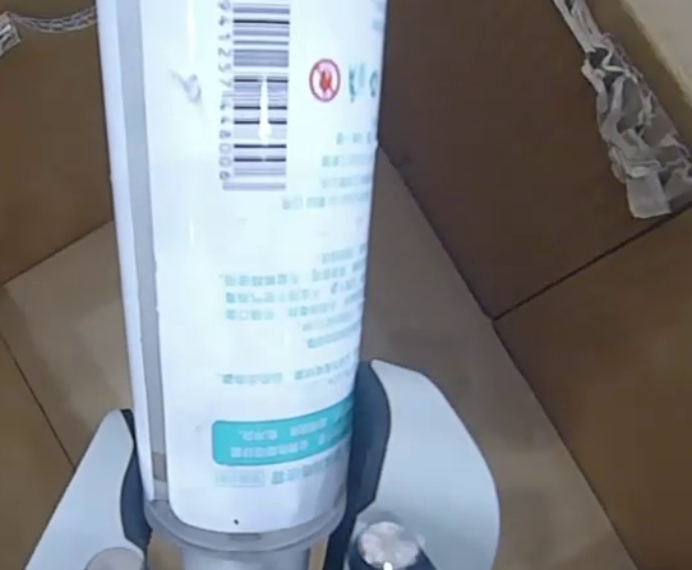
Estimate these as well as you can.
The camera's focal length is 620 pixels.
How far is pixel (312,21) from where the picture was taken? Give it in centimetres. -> 7.9
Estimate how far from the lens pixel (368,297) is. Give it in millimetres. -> 321
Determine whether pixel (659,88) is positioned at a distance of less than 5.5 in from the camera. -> No.
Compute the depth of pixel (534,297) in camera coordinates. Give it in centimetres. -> 27.6
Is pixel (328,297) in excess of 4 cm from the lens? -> Yes.
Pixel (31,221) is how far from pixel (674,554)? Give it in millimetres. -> 314
